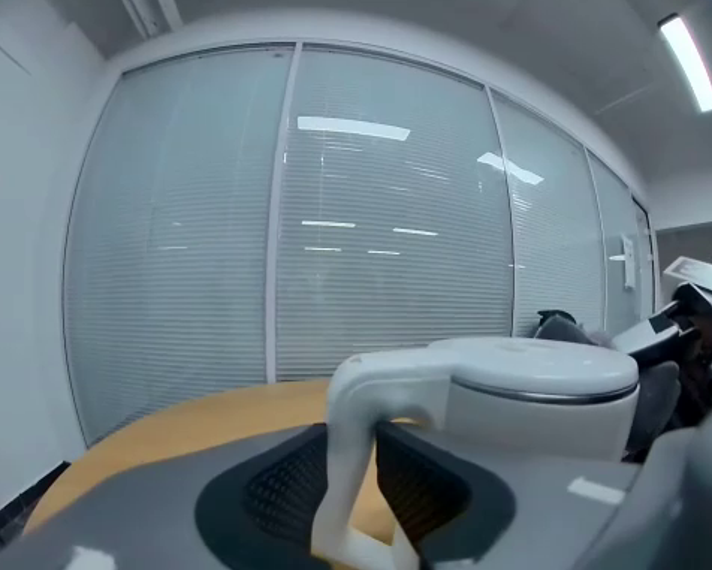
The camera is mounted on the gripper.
What distance is the spot at [216, 267] from the camera at in cm? Roughly is fine. Say it as you would aloud.
Answer:
Seventy-six centimetres.
What distance is the spot at [335, 127] from the camera at in cm? Roughly is fine. Say it as you would aloud.
Answer:
Ninety centimetres.
What distance is the spot at [341, 234] from the camera at in cm? Roughly is fine. Say it as you would aloud.
Answer:
Eighty-six centimetres.
What distance is the spot at [542, 162] from the camera at in cm? Roughly is fine. Say it as you would aloud.
Answer:
One hundred twelve centimetres.
What distance is the spot at [229, 374] from the camera at in cm? Roughly is fine. Say it as you would aloud.
Answer:
Seventy-three centimetres.
